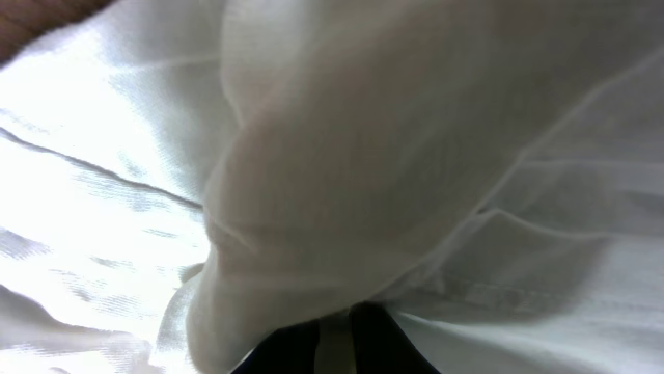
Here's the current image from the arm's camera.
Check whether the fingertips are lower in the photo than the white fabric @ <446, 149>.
yes
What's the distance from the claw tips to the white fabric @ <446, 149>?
5.3cm
